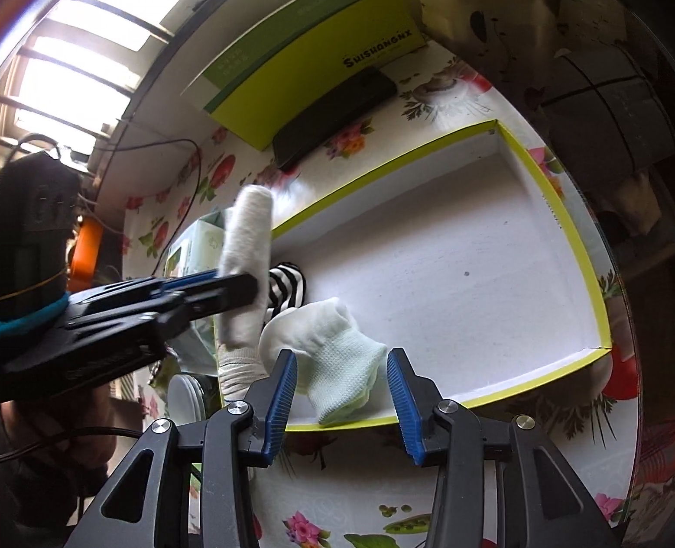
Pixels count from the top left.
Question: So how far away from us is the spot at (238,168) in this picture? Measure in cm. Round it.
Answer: It's about 36 centimeters away.

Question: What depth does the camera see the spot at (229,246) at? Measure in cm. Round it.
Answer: About 15 centimeters.

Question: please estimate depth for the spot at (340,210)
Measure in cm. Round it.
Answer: The spot at (340,210) sits about 20 centimeters away.

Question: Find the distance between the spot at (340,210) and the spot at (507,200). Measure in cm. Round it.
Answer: I get 12 centimeters.

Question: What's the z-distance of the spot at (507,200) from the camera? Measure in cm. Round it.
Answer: The depth is 14 centimeters.

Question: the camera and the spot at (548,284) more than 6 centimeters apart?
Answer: yes

